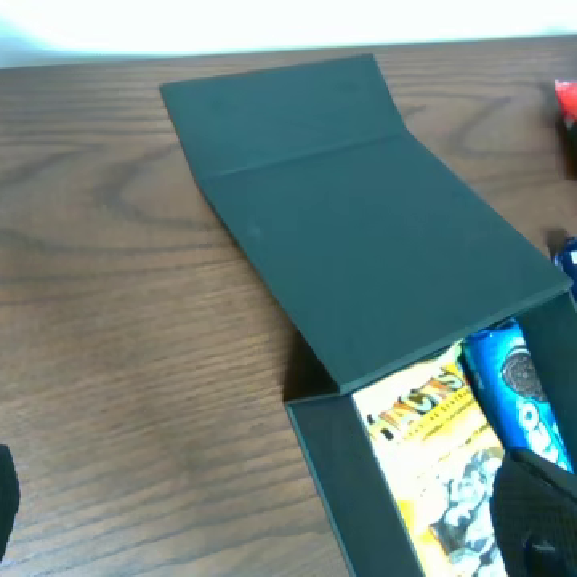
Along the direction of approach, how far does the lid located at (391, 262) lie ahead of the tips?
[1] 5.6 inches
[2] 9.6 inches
[2]
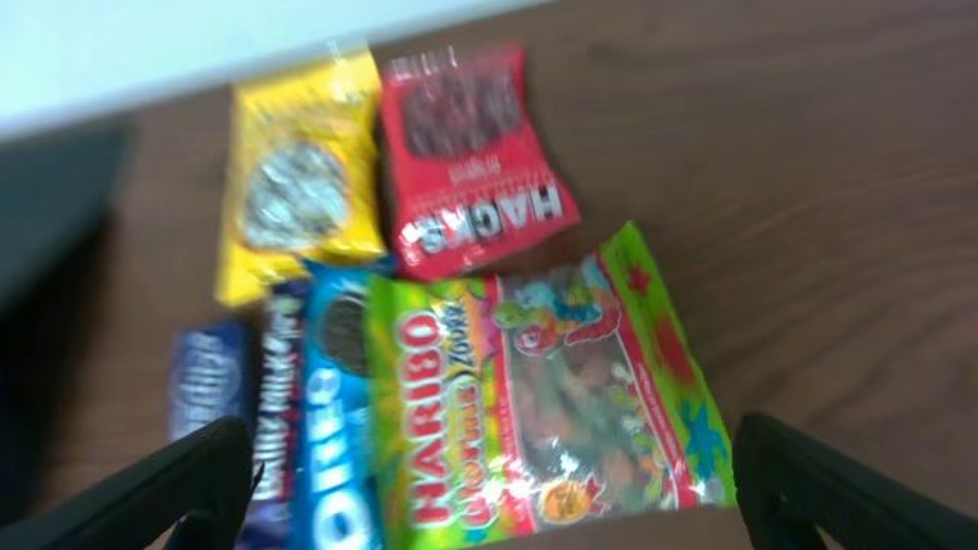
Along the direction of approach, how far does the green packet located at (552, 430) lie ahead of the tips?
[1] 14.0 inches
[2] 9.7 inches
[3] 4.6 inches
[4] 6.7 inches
[3]
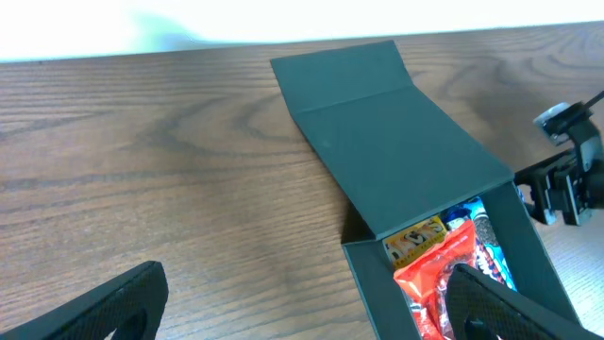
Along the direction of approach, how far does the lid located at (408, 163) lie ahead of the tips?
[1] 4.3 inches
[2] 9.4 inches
[2]
